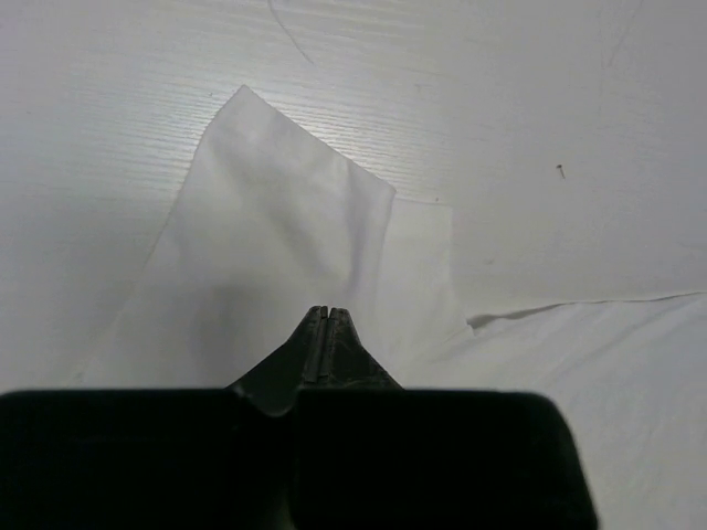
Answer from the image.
1. Q: distance between the spot at (382, 60) and the spot at (584, 332) (cm)? Spell it out.
twenty-three centimetres
2. Q: distance between the spot at (681, 470) and the spot at (496, 75) (cm)? Spell it out.
thirty-five centimetres
3. Q: distance between the spot at (453, 150) and the spot at (69, 458) (cm)? Spell it out.
twenty-six centimetres
